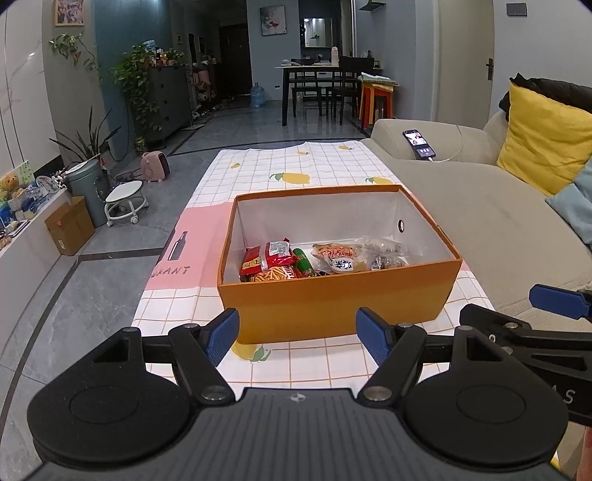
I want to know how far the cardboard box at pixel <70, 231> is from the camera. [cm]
117.8 cm.
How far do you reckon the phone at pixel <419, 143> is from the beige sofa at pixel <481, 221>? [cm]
50.3 cm.
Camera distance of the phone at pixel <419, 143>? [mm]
942 mm.
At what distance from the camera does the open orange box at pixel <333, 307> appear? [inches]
12.5 in.
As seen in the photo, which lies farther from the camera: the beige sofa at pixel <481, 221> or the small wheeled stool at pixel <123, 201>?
The small wheeled stool.
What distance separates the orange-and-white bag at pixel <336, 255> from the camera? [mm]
443 mm.
